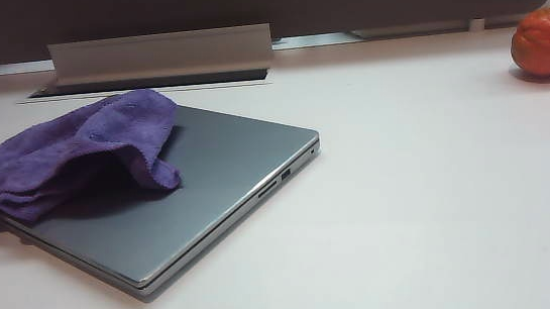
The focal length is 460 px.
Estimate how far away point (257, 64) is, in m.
0.719
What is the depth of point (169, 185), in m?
0.383
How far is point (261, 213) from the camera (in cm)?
37.6
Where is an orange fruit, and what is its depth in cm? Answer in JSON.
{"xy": [547, 41], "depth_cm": 49.8}
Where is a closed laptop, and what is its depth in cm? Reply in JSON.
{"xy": [208, 200], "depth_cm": 36.6}
